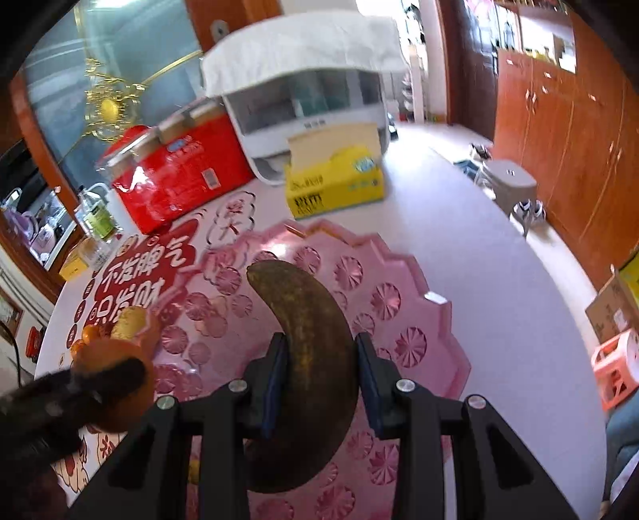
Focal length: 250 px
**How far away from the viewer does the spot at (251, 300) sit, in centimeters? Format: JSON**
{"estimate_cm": 24.1}

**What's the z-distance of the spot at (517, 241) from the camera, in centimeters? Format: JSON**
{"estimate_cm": 23.9}

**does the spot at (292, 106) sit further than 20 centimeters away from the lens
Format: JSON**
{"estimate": true}

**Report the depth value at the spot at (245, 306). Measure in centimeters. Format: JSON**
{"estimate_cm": 23.9}

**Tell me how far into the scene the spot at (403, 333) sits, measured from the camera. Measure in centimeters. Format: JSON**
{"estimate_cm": 17.0}

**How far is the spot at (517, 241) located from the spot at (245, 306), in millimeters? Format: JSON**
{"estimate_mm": 342}

